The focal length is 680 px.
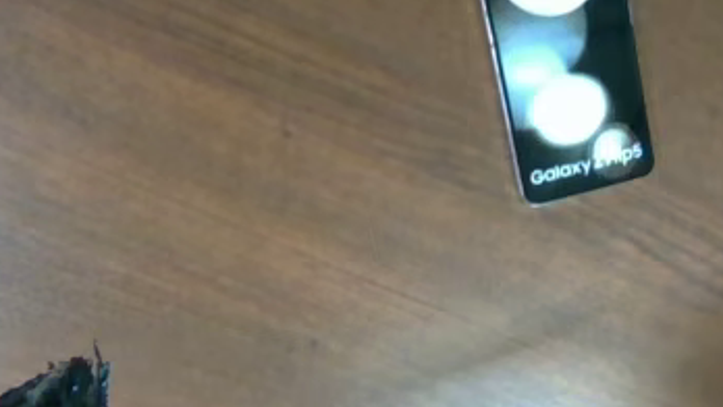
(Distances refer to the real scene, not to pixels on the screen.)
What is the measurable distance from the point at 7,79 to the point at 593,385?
0.33m

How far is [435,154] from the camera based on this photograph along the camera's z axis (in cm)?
33.2

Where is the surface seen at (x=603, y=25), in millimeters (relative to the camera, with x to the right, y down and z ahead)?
(119, -87, 316)

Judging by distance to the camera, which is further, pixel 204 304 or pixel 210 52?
pixel 204 304

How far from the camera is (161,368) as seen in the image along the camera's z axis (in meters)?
0.35

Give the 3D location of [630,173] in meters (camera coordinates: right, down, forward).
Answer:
(0.138, -0.015, 0.332)

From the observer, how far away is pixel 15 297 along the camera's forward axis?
335 mm

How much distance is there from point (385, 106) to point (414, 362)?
5.22 inches

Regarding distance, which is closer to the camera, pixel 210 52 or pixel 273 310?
pixel 210 52

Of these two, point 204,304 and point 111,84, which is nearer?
point 111,84

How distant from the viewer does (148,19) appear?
314 millimetres

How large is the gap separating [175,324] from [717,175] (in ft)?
0.95

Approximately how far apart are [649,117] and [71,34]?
11.03 inches

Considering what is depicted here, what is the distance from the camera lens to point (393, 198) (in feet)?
1.10

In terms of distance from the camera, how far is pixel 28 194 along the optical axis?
32.6 centimetres

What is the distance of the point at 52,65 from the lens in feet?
1.03

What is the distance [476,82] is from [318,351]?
0.514 ft

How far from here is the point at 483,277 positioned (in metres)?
0.35

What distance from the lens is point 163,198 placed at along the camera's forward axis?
12.98 inches

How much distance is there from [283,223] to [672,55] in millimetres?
214

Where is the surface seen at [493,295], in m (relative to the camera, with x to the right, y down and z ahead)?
(0.069, 0.048, 0.348)
